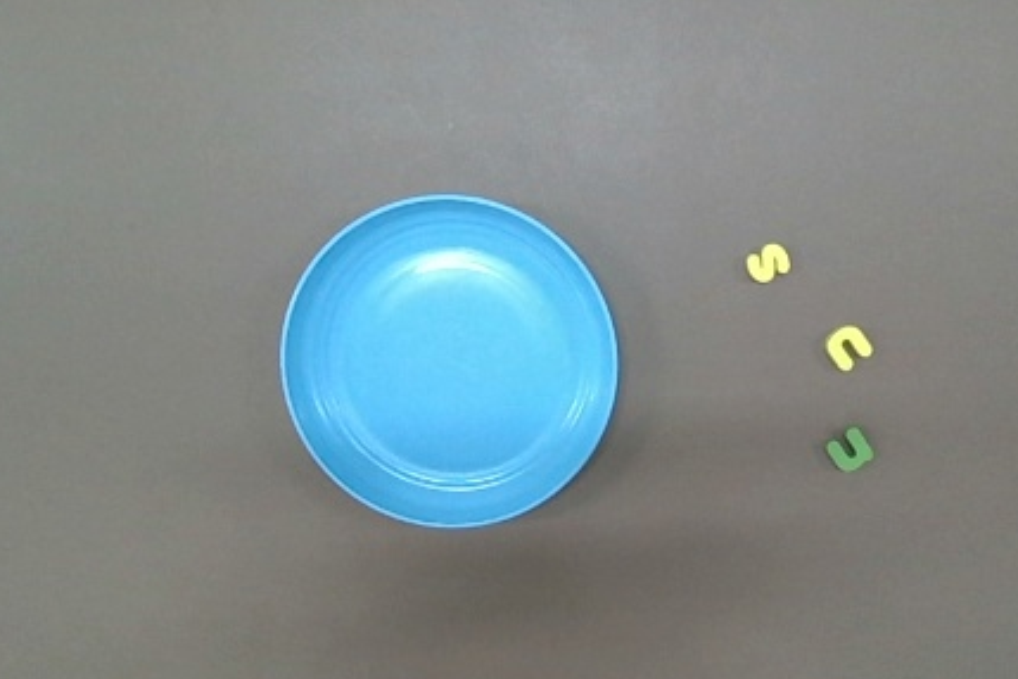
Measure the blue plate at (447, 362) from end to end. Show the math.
Physical size ≈ 19.8 cm
Endpoints: (281, 362), (618, 362)
Apparent size = 618 - 281 = 337 px
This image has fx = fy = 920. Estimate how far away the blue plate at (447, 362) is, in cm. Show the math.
Distance = focal length * physical size / apparent size = 920 * 19.8 / 337 = 54.1 cm
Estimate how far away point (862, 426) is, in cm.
57.2
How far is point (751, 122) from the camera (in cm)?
54.6
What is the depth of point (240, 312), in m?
0.558
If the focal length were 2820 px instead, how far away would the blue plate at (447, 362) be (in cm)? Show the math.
Distance = focal length * physical size / apparent size = 2820 * 19.8 / 337 = 165.7 cm
